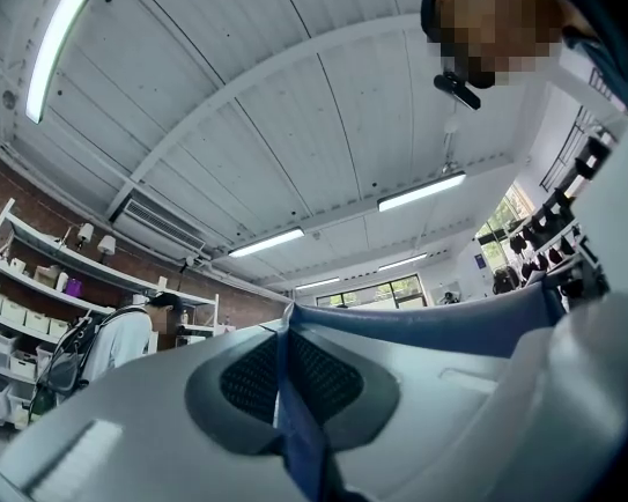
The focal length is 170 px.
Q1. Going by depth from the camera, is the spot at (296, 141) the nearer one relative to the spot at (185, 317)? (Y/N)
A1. Y

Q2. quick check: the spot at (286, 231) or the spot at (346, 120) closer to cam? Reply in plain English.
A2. That's the spot at (346, 120).

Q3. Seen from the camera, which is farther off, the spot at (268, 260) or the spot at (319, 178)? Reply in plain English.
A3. That would be the spot at (268, 260).

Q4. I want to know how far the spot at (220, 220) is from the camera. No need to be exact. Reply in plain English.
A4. It's about 229 centimetres away.

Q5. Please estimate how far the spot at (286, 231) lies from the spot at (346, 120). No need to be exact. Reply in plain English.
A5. That's roughly 145 centimetres.

